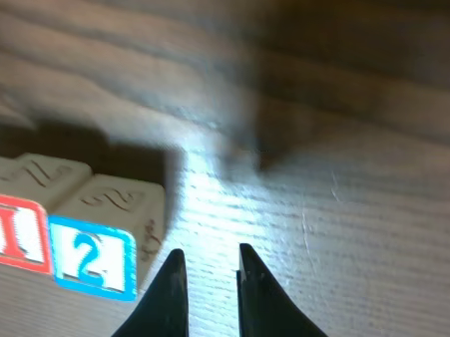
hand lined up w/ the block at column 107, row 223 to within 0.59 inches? no
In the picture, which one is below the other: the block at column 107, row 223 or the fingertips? the fingertips
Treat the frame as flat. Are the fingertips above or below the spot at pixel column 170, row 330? above
